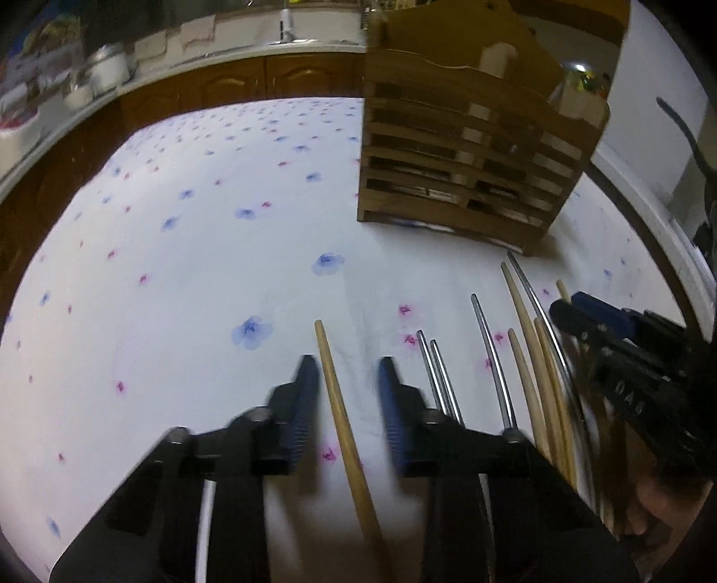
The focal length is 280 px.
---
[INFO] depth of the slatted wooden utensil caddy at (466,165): 138mm.
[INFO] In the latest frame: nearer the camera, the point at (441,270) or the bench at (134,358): The bench at (134,358).
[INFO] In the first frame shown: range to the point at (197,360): 122mm.
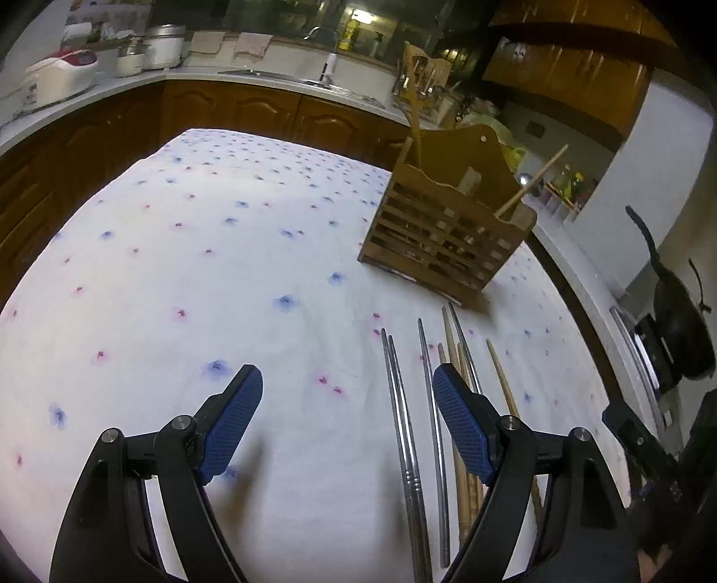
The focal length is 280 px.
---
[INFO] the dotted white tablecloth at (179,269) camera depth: 207mm.
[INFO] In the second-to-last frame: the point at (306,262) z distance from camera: 161mm.
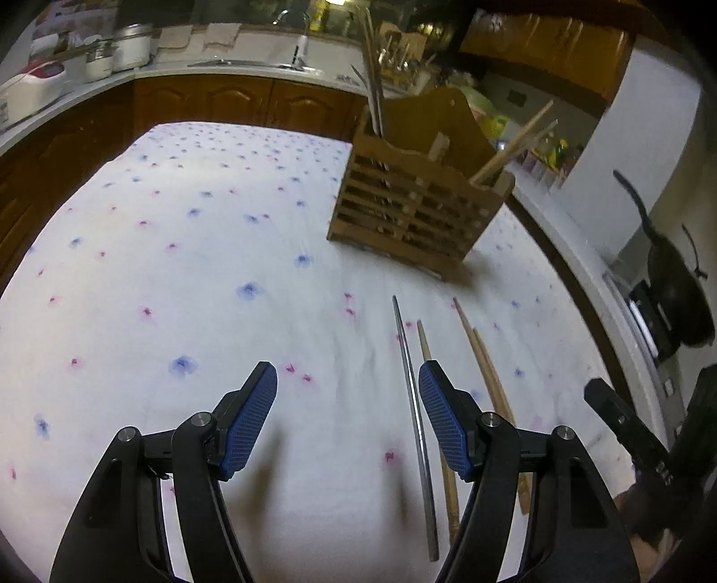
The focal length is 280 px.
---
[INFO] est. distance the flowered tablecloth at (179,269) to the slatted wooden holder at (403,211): 204mm.
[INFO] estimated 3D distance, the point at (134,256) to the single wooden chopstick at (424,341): 266mm.
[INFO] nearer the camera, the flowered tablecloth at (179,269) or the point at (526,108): The flowered tablecloth at (179,269).
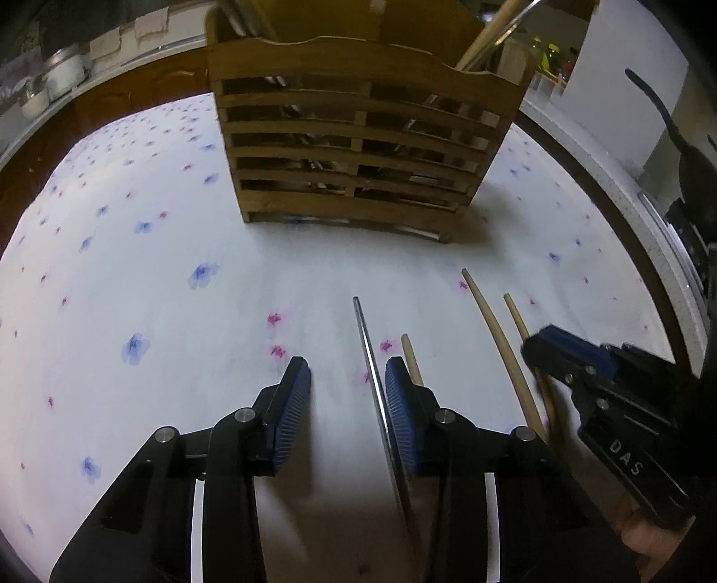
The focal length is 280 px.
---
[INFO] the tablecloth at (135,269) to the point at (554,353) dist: 252mm.
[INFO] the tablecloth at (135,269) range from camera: 140mm.
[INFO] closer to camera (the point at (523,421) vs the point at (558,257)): The point at (523,421).
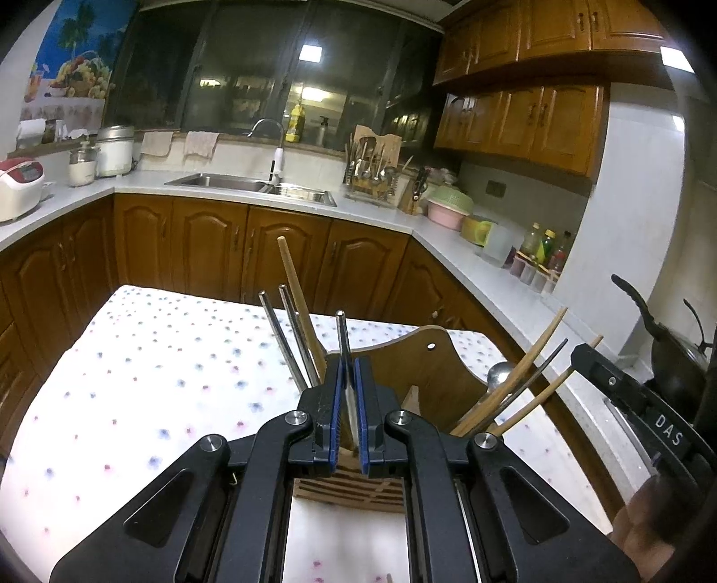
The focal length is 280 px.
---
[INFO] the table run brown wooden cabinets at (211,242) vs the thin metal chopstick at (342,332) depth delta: 956mm.
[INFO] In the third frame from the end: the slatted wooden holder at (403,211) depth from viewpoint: 245mm.
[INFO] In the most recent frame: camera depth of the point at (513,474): 50mm.
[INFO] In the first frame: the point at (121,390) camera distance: 105mm.
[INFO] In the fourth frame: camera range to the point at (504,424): 118mm.
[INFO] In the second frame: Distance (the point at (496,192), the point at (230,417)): 315mm.
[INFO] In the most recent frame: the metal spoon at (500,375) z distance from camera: 206mm.
